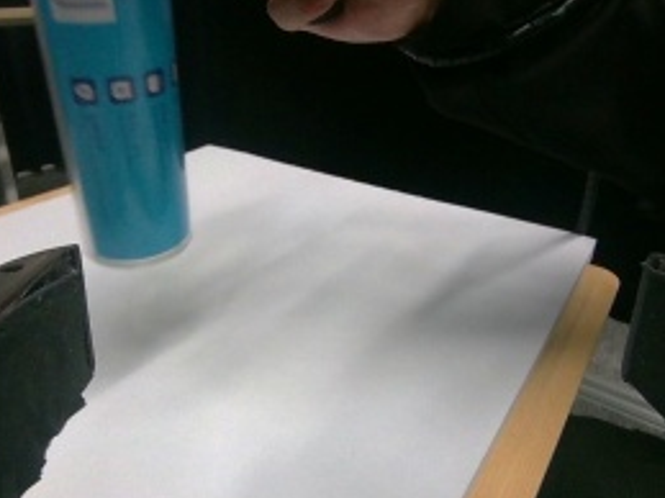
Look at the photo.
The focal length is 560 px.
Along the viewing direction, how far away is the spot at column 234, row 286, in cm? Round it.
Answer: approximately 44 cm
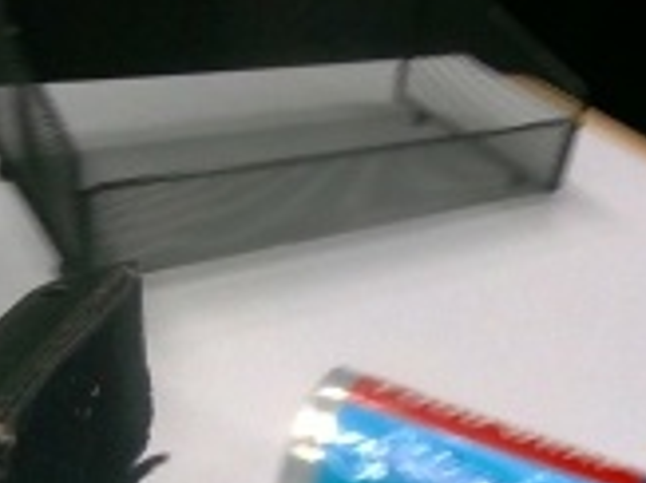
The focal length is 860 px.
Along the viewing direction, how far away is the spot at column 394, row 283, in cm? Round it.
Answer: approximately 44 cm
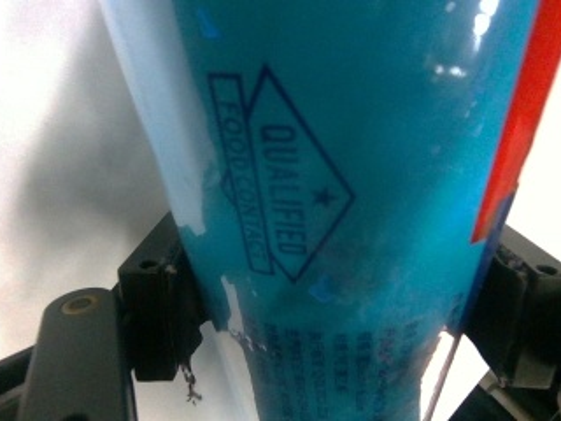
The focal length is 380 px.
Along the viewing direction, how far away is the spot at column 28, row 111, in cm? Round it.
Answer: approximately 7 cm
